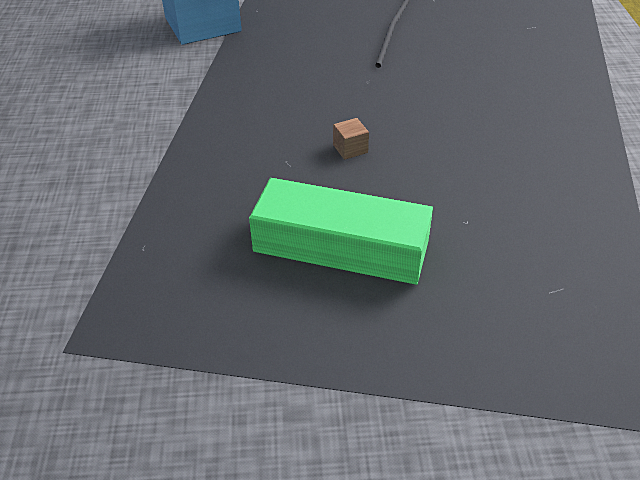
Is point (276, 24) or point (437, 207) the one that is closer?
point (437, 207)

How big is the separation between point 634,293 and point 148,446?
0.31m

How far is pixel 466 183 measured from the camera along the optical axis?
52.1cm

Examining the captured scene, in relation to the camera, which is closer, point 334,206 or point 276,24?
point 334,206

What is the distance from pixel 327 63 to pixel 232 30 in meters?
0.11

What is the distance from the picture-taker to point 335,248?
447 millimetres

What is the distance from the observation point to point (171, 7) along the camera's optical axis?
656 millimetres

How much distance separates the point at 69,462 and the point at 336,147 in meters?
0.30

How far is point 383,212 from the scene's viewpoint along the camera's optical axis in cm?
45.0

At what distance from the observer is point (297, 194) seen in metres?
0.46

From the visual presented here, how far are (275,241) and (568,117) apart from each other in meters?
0.28

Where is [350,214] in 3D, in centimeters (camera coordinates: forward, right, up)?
(44.9, 2.0, 1.6)

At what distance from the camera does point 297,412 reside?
388 mm

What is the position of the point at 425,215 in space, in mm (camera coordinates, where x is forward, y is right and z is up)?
(447, 67, 16)

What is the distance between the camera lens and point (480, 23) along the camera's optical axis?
0.69 metres

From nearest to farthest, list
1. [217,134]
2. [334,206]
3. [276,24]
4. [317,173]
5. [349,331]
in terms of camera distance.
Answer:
[349,331], [334,206], [317,173], [217,134], [276,24]

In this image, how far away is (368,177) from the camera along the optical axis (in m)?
0.53
